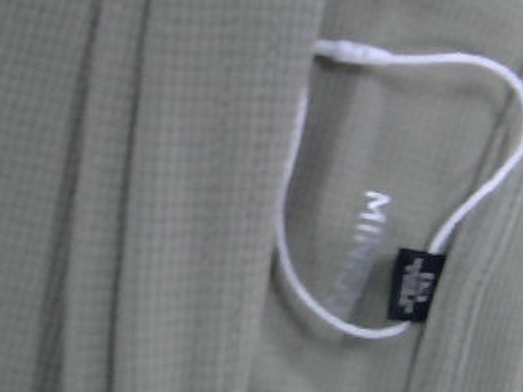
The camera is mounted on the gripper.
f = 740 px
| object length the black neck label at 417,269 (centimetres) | 1.4 |
